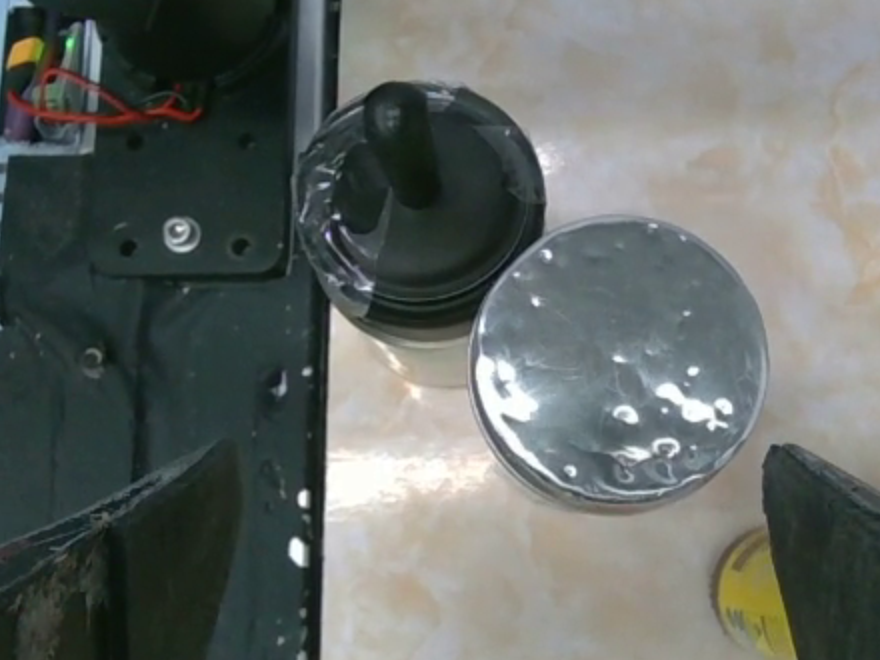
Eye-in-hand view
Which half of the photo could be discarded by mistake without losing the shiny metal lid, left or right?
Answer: left
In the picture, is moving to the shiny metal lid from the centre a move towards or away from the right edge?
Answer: towards
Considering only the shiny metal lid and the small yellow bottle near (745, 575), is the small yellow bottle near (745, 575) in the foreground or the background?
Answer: the background
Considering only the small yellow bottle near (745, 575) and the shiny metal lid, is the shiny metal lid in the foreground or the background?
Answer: the foreground
